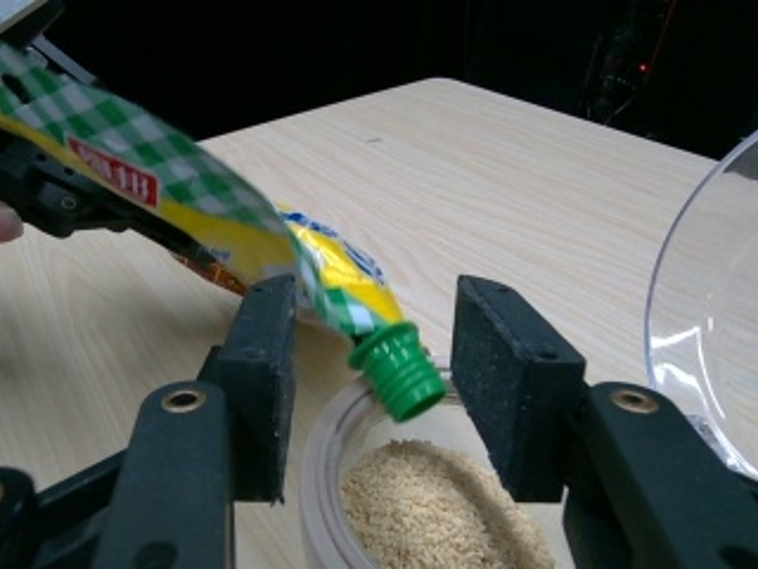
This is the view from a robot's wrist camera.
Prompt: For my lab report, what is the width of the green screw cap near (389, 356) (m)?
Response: about 0.017 meters

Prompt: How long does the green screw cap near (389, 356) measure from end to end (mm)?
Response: about 25 millimeters

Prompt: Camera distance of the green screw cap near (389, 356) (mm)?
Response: about 144 millimeters

